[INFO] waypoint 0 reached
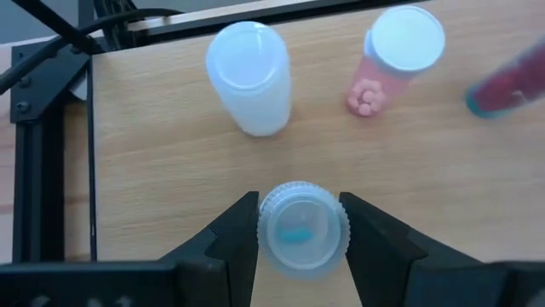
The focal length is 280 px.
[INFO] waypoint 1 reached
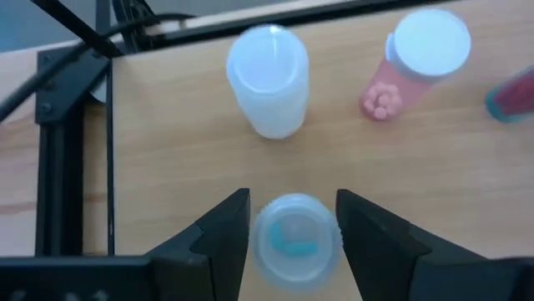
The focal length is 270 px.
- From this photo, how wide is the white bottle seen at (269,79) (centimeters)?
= 3.2
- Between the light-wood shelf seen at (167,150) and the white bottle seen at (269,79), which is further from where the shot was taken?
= light-wood shelf
